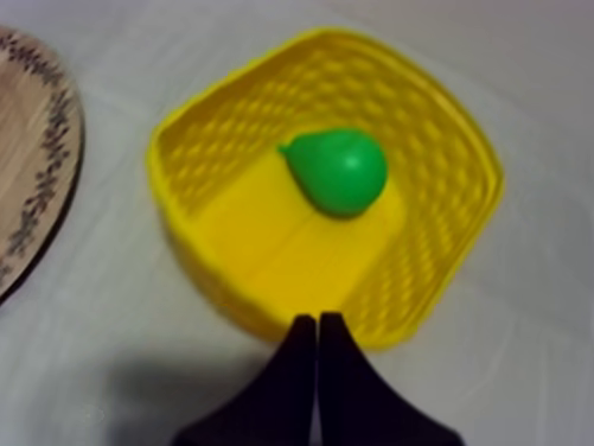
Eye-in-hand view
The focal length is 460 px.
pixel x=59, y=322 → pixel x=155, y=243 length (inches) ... 3.5
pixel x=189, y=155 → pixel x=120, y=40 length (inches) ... 7.7
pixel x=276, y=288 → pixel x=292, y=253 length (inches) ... 1.2
